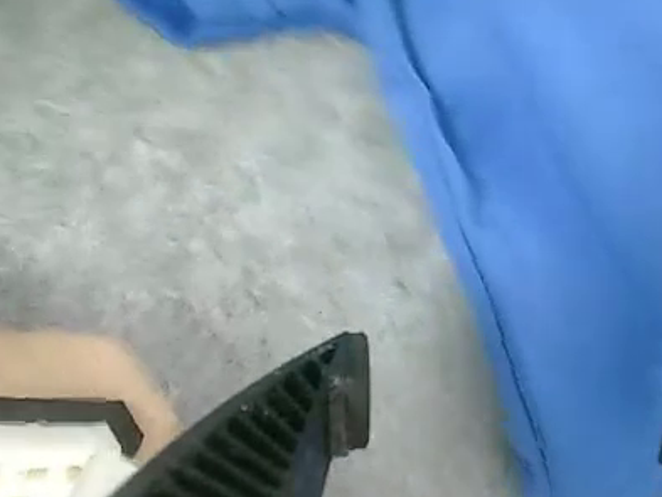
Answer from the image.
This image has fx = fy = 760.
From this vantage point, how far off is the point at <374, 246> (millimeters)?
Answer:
Approx. 212 mm.
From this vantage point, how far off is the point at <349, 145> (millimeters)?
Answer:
Approx. 205 mm.
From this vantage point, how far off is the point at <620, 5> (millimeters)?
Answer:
Approx. 199 mm.
